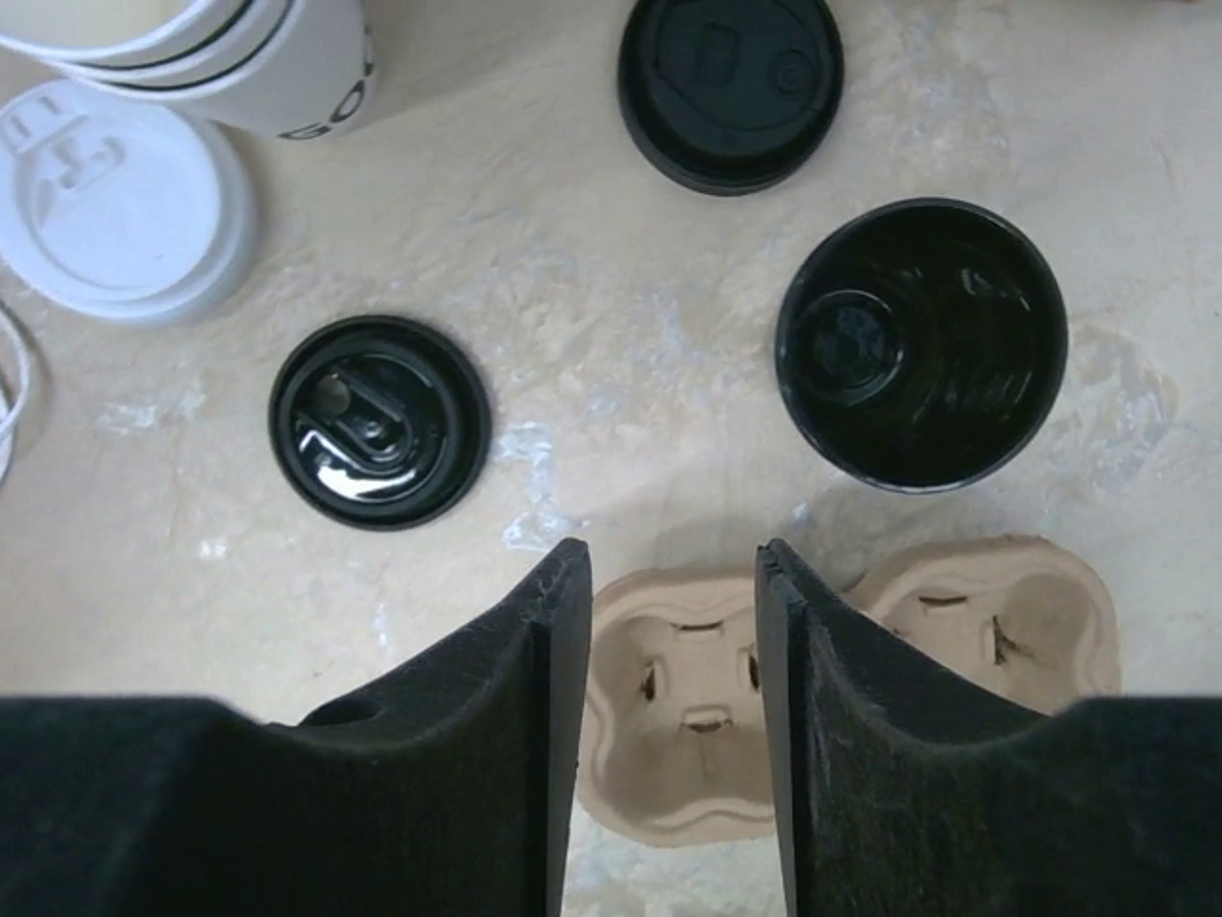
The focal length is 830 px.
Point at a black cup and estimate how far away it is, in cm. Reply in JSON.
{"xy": [967, 314], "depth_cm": 27.3}
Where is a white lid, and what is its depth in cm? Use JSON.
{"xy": [102, 180], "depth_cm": 29.6}
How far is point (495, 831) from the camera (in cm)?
6.8
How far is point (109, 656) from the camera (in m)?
0.352
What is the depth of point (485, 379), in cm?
34.6
